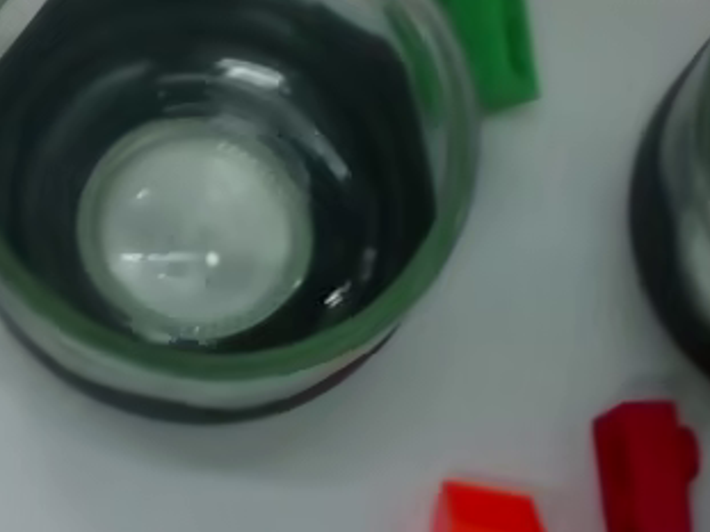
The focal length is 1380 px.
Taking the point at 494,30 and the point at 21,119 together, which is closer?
the point at 21,119

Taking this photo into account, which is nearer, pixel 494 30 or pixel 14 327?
pixel 14 327

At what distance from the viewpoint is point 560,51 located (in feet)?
0.85

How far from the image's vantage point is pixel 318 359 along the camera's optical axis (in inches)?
7.48

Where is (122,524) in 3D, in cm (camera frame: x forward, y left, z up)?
(22.1, 3.8, -4.2)

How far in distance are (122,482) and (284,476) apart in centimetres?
2.7

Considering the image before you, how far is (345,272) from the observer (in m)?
0.23

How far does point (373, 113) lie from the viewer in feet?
0.74

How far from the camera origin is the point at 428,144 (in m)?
0.21

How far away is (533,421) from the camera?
23.8 centimetres

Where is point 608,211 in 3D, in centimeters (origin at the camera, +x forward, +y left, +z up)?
(25.2, -4.6, 1.0)

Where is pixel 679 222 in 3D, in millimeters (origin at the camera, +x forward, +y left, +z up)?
(221, -51, 7)

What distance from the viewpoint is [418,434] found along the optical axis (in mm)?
234

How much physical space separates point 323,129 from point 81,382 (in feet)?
0.20

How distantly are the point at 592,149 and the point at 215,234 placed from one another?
0.07 meters

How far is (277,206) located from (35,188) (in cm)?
4.3

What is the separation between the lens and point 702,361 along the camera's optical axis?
238 millimetres

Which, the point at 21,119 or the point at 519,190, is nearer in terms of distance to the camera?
the point at 21,119

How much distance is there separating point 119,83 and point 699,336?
0.343ft

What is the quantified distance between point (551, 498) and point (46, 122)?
0.10 metres

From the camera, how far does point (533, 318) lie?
0.800 feet
